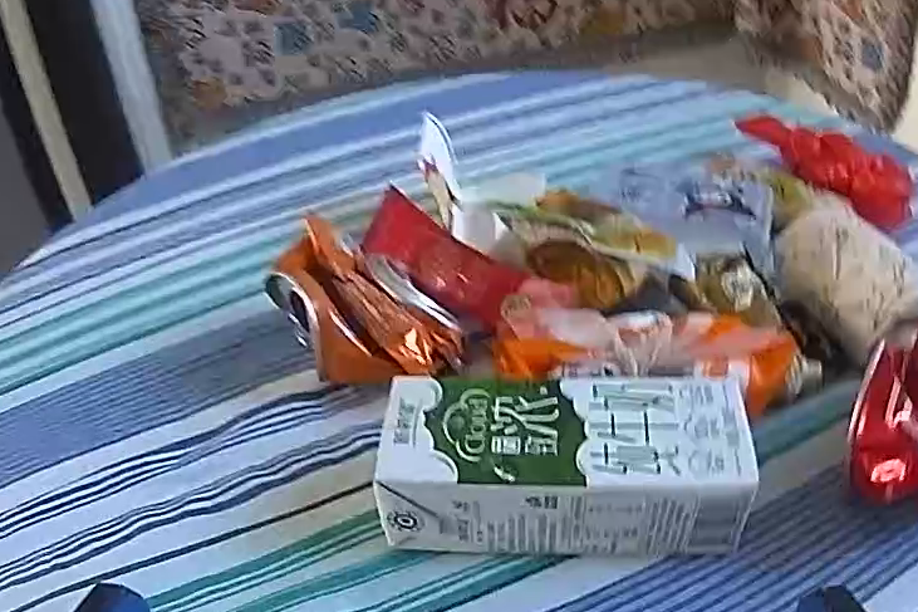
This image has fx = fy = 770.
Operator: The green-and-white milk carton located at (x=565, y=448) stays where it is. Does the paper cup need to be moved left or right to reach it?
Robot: left
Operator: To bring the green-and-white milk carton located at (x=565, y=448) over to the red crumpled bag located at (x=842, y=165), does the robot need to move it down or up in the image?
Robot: up
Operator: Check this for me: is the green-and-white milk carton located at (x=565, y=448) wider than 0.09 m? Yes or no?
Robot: no
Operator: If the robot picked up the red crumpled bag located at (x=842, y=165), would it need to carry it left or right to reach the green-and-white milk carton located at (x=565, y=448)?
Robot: left
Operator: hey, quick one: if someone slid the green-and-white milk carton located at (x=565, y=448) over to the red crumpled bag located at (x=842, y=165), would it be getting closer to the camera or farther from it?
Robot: farther
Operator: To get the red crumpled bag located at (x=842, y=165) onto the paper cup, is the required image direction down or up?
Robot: down
